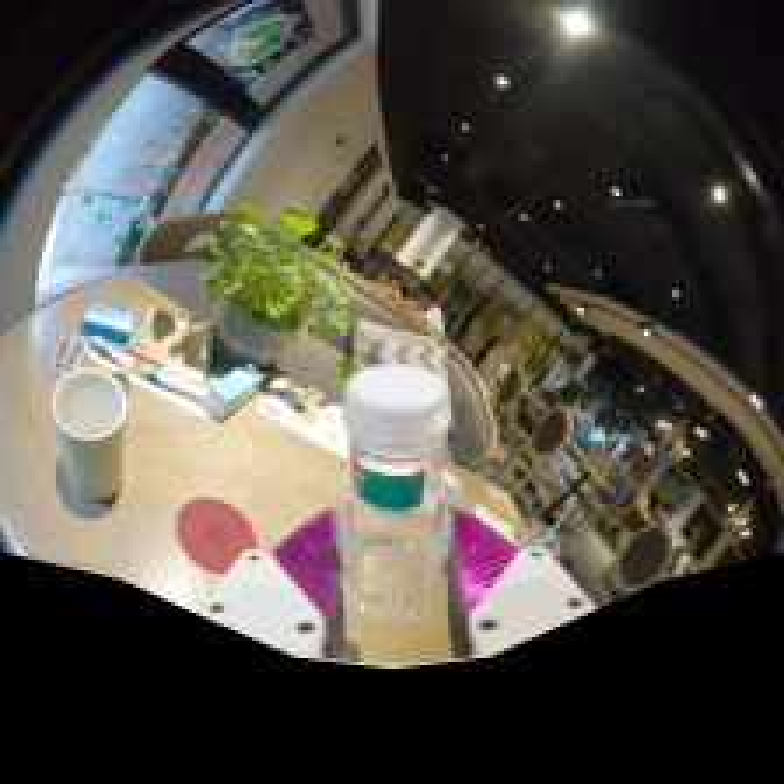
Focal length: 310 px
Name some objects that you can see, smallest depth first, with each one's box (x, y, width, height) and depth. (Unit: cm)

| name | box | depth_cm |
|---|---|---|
| red round coaster | [178, 497, 78, 77] | 24.6 |
| brown paper bag | [130, 304, 84, 70] | 37.6 |
| white and blue box | [203, 364, 63, 56] | 40.5 |
| green potted plant | [186, 203, 168, 165] | 42.3 |
| beige chair | [136, 210, 98, 56] | 91.4 |
| striped cushion | [354, 318, 94, 67] | 135.8 |
| beige chair | [494, 368, 31, 52] | 300.9 |
| beige chair | [584, 444, 39, 36] | 342.2 |

